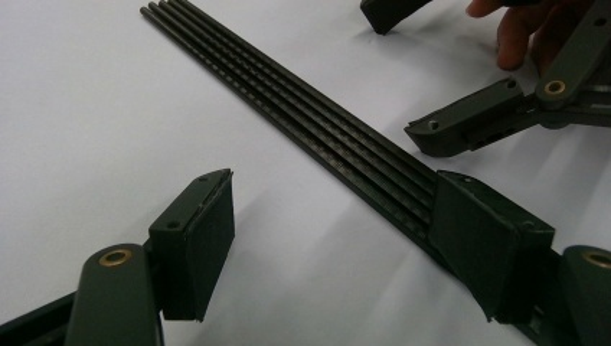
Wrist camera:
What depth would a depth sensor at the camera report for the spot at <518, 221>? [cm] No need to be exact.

roughly 6 cm

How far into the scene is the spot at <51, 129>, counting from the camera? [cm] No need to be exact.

roughly 12 cm

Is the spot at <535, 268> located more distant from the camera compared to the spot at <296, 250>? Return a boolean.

false

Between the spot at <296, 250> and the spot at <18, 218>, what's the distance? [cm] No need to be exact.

roughly 9 cm

